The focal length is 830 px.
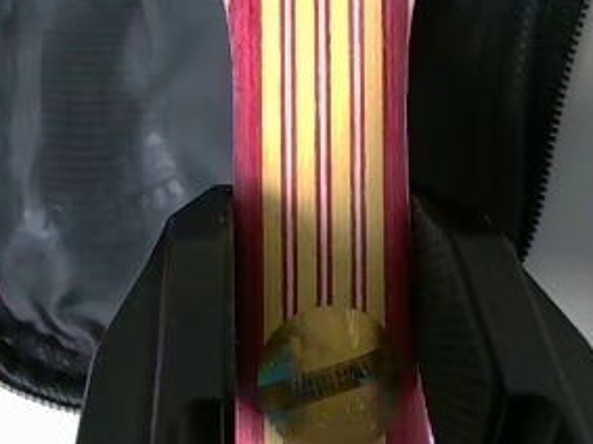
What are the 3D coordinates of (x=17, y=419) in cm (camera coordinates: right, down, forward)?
(-5.6, 4.0, 17.0)

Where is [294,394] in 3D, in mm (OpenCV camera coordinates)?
(0, 23, 115)

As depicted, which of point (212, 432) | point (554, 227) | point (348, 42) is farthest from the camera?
point (554, 227)

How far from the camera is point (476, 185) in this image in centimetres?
15.1

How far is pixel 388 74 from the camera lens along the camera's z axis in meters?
0.115

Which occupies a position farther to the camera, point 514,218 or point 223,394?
point 514,218

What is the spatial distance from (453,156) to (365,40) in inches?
1.72

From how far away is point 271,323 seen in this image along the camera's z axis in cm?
11.7

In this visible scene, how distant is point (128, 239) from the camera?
0.150 meters

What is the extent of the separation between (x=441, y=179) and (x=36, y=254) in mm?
75

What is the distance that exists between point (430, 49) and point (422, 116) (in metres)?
0.012

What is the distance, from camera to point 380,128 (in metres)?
0.116

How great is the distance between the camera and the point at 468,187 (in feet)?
0.496

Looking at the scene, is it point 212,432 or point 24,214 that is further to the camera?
point 24,214

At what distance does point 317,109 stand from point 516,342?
1.70 inches

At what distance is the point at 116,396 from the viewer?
0.083 metres

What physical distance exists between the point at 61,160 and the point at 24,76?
1.6 centimetres

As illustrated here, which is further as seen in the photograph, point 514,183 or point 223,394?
point 514,183

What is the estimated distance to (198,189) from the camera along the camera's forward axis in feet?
0.485

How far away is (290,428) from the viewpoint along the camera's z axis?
0.379 feet

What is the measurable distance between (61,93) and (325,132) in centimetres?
5.5

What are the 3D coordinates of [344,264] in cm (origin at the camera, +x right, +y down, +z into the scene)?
(0.7, 0.6, 11.7)

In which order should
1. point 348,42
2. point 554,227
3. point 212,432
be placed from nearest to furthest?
point 212,432 < point 348,42 < point 554,227
